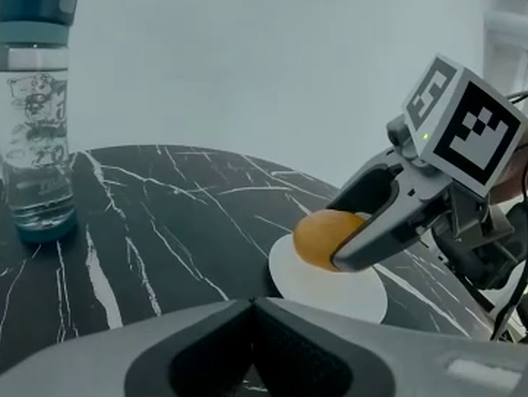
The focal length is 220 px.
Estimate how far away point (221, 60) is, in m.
0.53
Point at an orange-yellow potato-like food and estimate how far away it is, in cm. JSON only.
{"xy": [321, 232], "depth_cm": 20.5}
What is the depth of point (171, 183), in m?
0.35
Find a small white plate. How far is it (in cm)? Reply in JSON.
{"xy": [350, 295], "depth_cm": 23.0}
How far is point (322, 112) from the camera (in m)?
0.72
